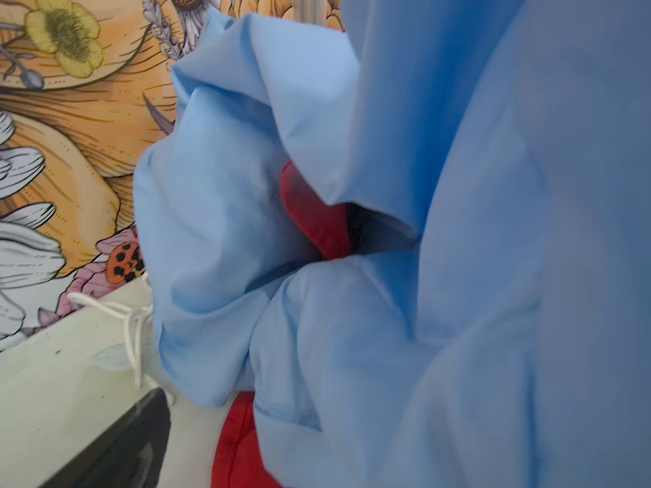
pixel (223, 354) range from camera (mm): 231
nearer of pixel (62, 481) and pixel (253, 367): pixel (62, 481)
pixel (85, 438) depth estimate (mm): 233
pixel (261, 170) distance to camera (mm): 225
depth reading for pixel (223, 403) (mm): 238
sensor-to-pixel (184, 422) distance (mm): 245
